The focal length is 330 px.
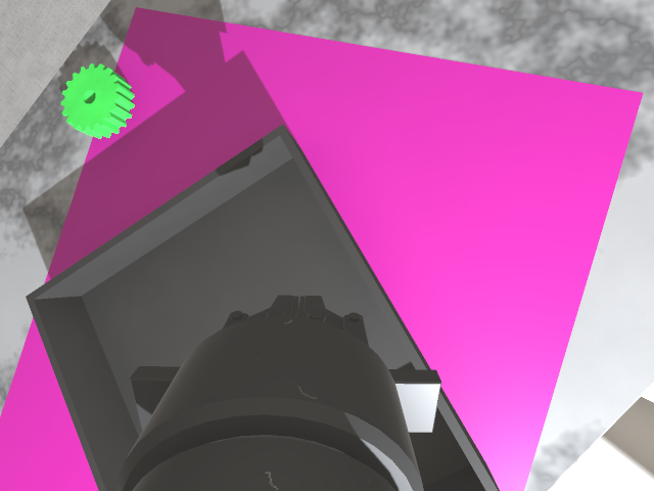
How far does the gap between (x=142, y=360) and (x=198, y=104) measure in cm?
20.8

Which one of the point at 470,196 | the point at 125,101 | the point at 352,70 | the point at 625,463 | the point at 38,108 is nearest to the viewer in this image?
the point at 470,196

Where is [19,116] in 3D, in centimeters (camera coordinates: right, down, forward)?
(-122.4, -51.5, 131.0)

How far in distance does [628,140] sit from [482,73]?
3.90 inches

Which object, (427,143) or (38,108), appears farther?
(38,108)

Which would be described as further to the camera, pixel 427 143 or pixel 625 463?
pixel 625 463

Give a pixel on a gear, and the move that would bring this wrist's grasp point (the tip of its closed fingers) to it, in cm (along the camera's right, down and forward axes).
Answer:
(97,101), offset (-17.5, -14.8, 11.8)

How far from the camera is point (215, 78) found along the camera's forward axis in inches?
10.50

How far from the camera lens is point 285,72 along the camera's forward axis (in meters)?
0.26

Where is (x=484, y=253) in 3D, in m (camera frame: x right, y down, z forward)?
(0.104, 0.005, 0.216)

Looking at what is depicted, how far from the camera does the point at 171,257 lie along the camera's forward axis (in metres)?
0.26

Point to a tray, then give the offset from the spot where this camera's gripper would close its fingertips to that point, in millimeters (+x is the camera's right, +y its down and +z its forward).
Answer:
[214, 274], offset (-73, -9, 99)

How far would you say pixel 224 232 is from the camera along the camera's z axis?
251 millimetres

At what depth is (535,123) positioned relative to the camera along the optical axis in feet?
0.71

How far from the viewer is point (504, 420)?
0.21 meters

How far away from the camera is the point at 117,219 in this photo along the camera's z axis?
274mm

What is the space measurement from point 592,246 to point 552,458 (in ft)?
0.43

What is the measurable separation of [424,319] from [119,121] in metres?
0.29

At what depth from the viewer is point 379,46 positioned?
0.24 m
